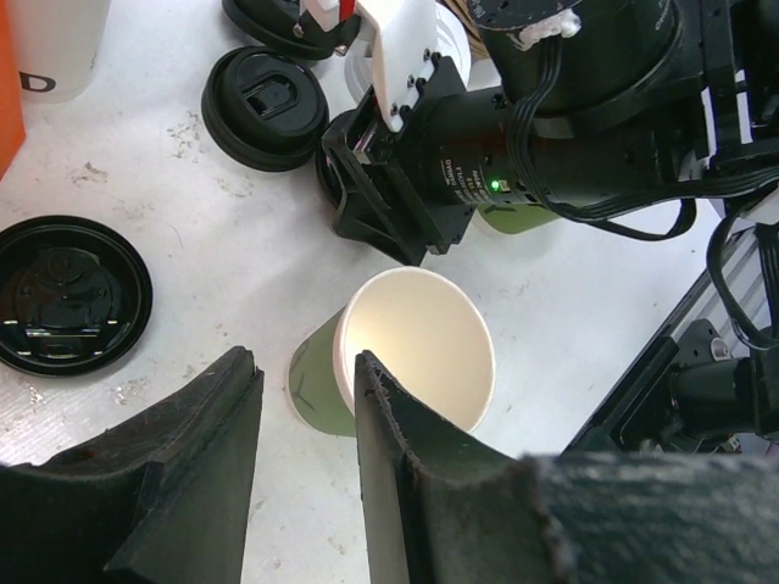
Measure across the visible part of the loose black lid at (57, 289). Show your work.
Actual size: about 8.8 cm
Opposite edges: (57, 216), (57, 376)
Size in pixels = 376 - 216 = 160 px
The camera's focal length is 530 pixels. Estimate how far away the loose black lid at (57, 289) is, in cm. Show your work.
Distance from the camera = focal length * actual size / size in pixels = 530 * 8.8 / 160 = 29.1 cm
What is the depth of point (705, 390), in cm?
44.4
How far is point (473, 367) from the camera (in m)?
0.28
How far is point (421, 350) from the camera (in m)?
0.31
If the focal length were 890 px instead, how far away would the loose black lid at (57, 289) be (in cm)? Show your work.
Distance from the camera = focal length * actual size / size in pixels = 890 * 8.8 / 160 = 49.0 cm
